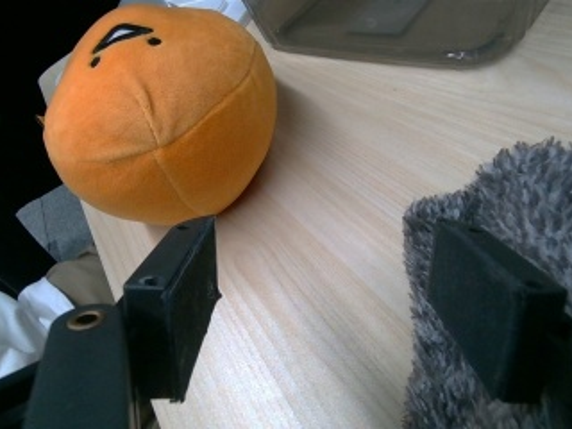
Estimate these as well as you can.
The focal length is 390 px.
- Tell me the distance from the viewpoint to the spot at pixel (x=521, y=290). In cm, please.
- The z-distance from the camera to the spot at pixel (x=521, y=290) is 6.6 centimeters.
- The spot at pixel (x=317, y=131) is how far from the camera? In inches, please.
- The distance from the camera to the spot at pixel (x=317, y=131) is 9.3 inches.
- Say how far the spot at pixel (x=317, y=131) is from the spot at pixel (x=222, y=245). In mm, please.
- Measured in 3D, the distance from the spot at pixel (x=317, y=131) to the spot at pixel (x=222, y=245) is 90 millimeters.
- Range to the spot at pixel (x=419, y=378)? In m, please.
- The camera sees the spot at pixel (x=419, y=378) at a depth of 0.127 meters.
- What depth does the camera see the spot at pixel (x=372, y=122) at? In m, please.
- Seen from the camera, the spot at pixel (x=372, y=122) lies at a depth of 0.222 meters.
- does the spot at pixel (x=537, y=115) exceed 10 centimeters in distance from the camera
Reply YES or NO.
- YES
